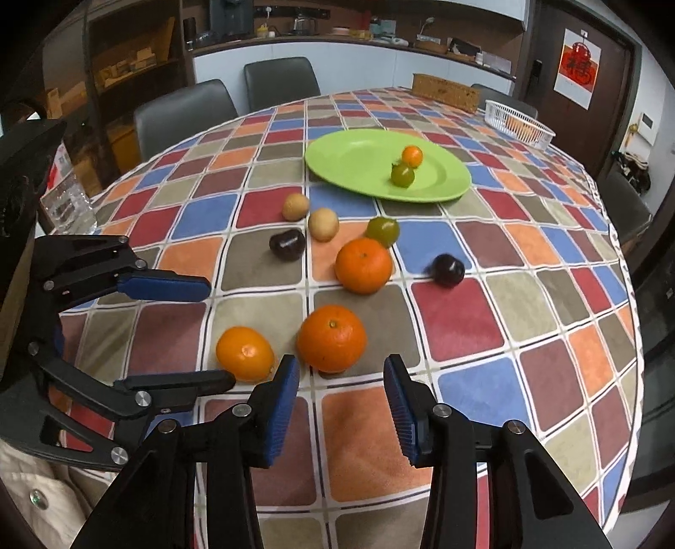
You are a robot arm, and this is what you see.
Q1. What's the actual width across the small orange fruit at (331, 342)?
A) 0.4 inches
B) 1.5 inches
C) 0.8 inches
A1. B

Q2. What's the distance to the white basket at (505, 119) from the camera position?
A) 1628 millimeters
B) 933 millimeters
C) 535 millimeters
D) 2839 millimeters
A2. C

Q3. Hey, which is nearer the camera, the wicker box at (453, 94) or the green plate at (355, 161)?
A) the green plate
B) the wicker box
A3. A

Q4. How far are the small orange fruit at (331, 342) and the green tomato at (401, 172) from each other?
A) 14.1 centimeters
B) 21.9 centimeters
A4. B

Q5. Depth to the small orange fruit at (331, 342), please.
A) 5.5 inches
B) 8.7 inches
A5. A

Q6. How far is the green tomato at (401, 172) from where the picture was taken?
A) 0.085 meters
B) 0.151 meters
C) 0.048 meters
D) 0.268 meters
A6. D

